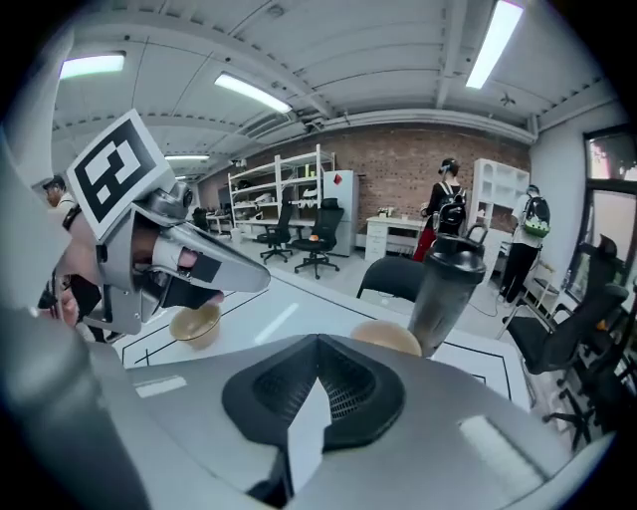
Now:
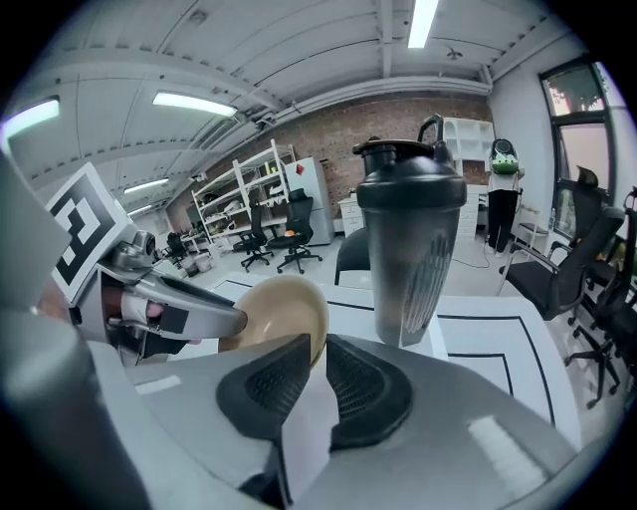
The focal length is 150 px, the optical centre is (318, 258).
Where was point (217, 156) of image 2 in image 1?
[260, 147]
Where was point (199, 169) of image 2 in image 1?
[240, 155]
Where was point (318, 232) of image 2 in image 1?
[341, 243]
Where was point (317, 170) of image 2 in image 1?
[353, 184]
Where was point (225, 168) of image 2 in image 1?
[265, 160]
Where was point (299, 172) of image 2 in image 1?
[336, 182]
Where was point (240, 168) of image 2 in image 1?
[280, 164]
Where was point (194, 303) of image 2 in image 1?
moved
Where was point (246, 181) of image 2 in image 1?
[283, 178]
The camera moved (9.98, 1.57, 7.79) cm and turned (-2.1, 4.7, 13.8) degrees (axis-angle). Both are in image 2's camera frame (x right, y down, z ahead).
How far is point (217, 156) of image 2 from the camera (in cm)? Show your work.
Match in image 1: (260, 147)
Lens distortion: too large to triangulate
Estimated depth ≈ 309.1 cm
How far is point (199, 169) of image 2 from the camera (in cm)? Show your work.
Match in image 1: (240, 155)
Lens distortion: too large to triangulate
Estimated depth ≈ 342.0 cm
